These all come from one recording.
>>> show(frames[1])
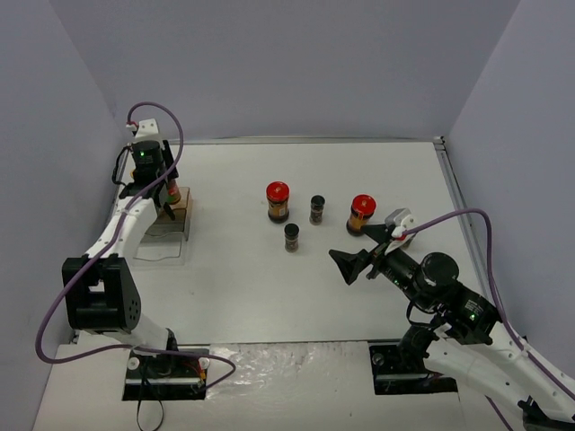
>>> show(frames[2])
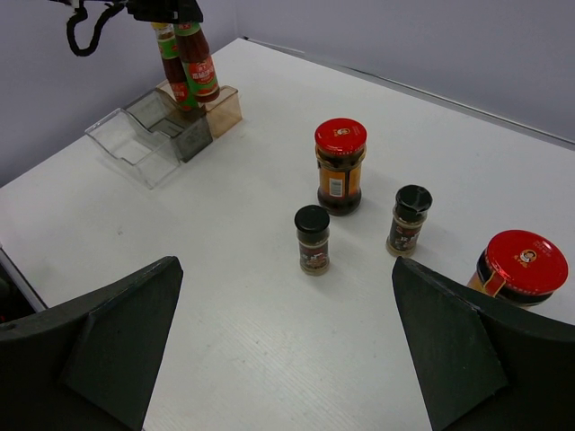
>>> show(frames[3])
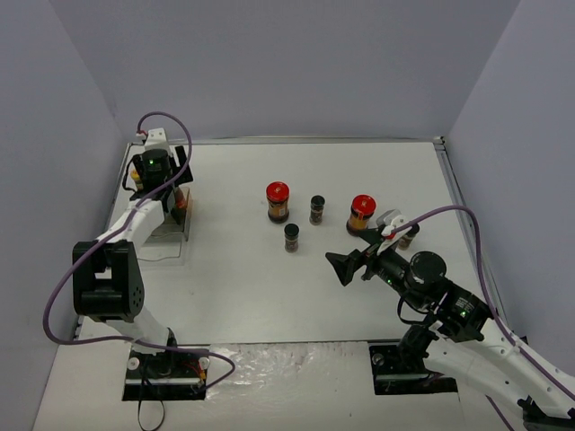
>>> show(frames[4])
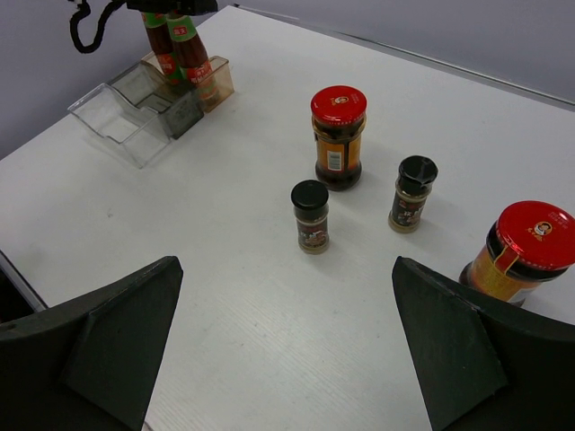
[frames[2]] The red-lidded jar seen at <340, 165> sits 44.6 cm from the camera.
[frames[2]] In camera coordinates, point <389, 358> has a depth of 39.8 cm.
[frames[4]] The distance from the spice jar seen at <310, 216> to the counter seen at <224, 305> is 15.4 cm.
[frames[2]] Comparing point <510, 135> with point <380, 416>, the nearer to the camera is point <380, 416>.
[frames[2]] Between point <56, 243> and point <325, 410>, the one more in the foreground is point <325, 410>.
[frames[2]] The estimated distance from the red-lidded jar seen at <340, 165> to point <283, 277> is 16.5 cm.
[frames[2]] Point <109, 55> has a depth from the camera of 72.8 cm.
